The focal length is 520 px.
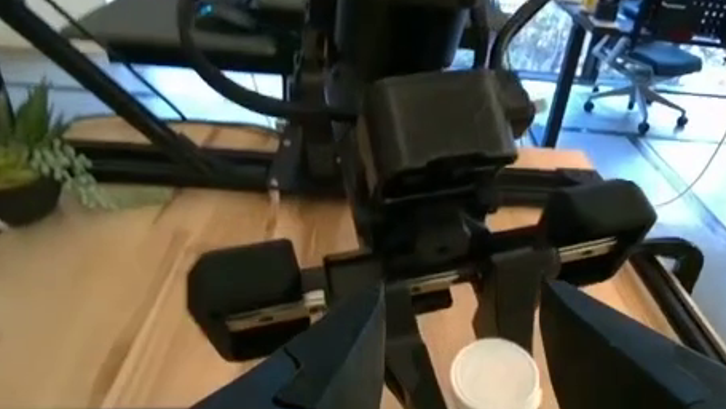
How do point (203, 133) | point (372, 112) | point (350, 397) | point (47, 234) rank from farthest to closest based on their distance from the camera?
1. point (203, 133)
2. point (47, 234)
3. point (372, 112)
4. point (350, 397)

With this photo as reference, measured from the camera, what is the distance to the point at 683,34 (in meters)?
2.027

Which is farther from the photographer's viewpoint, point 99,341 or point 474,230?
point 99,341

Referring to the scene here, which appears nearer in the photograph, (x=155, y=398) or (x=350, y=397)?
(x=350, y=397)

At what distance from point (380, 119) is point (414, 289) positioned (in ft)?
0.261

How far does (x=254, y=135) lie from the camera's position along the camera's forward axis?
0.772 m

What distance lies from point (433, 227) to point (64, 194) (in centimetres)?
55.5

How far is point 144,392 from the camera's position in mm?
406

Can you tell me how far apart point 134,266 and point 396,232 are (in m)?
0.400

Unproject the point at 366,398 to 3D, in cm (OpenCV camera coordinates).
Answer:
(0.1, 3.2, 8.5)

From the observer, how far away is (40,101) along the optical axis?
0.563 metres

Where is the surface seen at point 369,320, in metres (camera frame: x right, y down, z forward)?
(0.001, 0.019, 0.086)

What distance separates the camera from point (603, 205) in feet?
0.723

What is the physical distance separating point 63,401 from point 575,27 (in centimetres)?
250.5

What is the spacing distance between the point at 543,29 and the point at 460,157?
11.324ft

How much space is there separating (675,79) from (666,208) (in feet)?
5.017

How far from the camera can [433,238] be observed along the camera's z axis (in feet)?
0.680

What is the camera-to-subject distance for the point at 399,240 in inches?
8.16

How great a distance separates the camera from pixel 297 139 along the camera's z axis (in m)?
0.716

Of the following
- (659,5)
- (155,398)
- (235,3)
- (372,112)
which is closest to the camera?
(372,112)

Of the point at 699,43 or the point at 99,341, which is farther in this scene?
the point at 699,43

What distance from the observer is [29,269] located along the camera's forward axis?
516mm

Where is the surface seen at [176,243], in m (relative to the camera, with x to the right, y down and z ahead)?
(-0.192, 0.041, 0.561)
